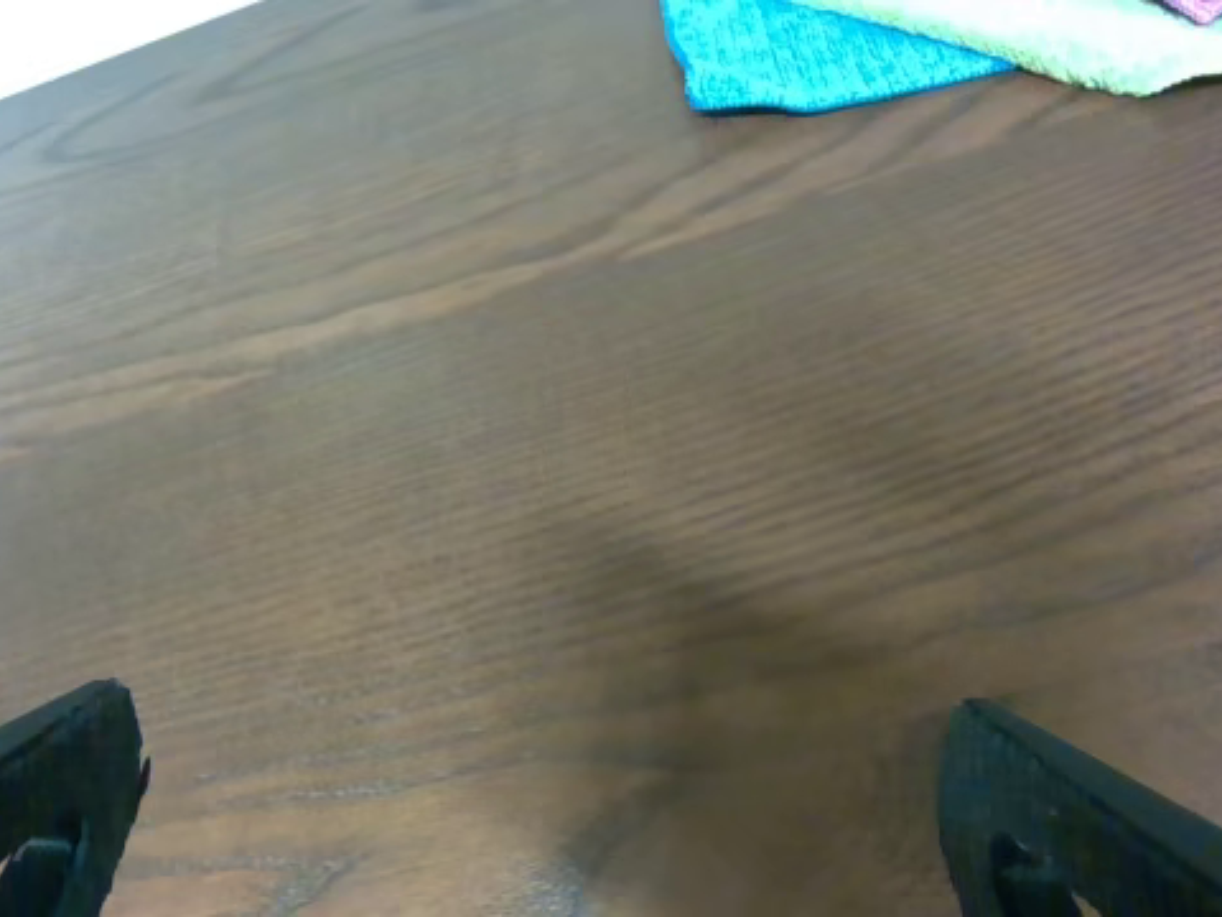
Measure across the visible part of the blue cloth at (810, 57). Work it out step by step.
True size ~ 12.3 cm
Opposite edges: (675, 57), (994, 57)
Apparent size = 994 - 675 = 319 px
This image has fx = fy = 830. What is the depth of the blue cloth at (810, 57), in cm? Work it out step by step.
Distance = focal length * true size / apparent size = 830 * 12.3 / 319 = 32.0 cm
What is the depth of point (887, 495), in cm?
22.1
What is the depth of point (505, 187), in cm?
34.4
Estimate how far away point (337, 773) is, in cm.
21.7
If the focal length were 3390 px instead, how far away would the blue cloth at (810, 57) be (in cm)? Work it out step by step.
Distance = focal length * true size / apparent size = 3390 * 12.3 / 319 = 130.7 cm
